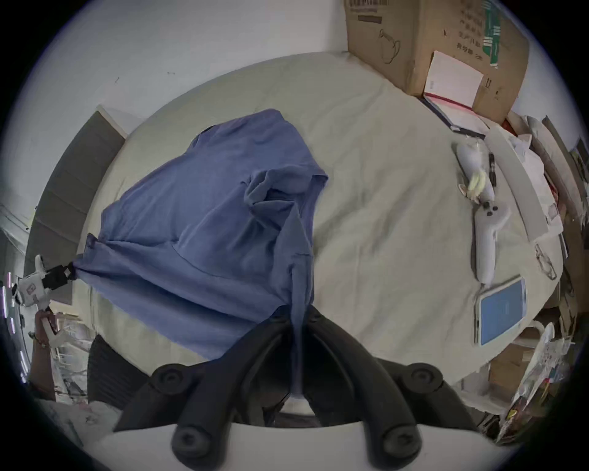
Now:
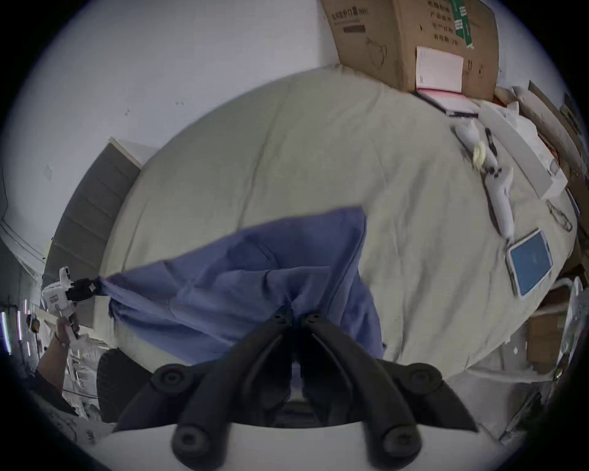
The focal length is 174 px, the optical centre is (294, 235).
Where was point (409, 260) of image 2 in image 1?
[367, 296]
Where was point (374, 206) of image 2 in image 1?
[341, 226]
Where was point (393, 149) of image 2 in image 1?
[381, 159]
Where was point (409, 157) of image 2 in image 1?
[398, 171]
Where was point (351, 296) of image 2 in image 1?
hidden
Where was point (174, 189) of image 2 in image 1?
[149, 169]
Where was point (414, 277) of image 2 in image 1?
[367, 315]
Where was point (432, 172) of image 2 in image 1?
[420, 194]
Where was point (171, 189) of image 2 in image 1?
[147, 169]
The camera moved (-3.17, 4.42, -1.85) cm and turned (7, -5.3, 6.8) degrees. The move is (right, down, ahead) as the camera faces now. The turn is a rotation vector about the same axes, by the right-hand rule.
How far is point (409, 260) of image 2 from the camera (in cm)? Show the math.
In image 1: (367, 296)
Lens distortion: too large to triangulate
Depth by eye ≈ 16.9 cm
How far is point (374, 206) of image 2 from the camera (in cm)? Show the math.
In image 1: (341, 226)
Lens distortion: too large to triangulate
Depth by eye ≈ 21.1 cm
